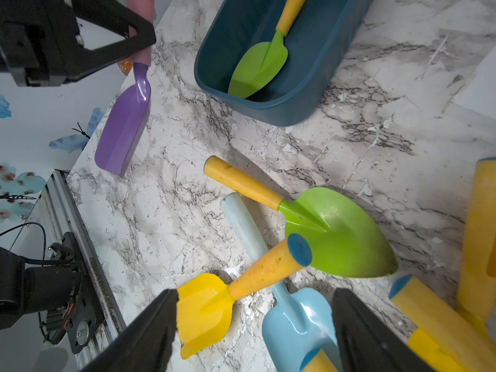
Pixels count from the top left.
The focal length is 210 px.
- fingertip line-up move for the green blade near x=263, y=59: 2 cm to the right, 10 cm up.
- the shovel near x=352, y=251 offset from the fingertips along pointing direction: 8 cm.
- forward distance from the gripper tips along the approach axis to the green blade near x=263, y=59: 26 cm.
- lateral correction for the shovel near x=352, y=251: Right.
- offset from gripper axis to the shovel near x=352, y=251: 9 cm to the right, 5 cm down.
